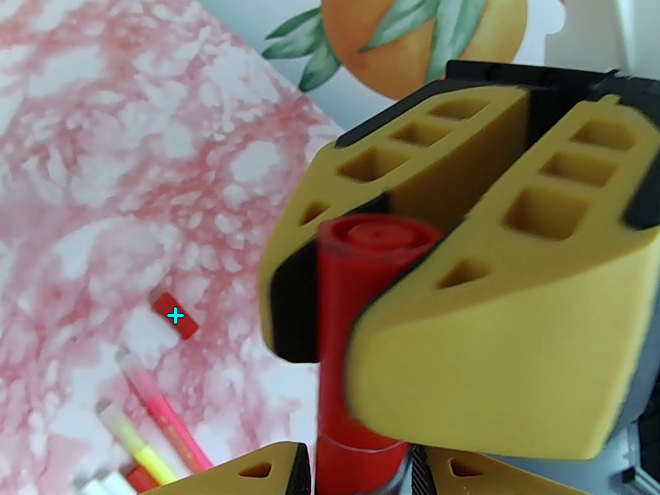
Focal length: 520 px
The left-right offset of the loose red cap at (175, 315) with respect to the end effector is one hundred twenty-four millimetres to the left.
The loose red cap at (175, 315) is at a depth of three hundred sixty-four millimetres.
